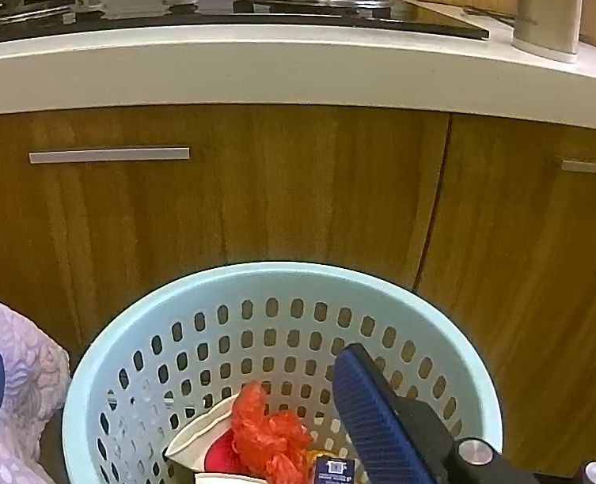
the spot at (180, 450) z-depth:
16 inches.
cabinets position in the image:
(174, 205)
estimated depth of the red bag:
16 inches.
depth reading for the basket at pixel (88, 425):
10 inches.
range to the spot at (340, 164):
17 inches.
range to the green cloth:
Green cloth not visible.
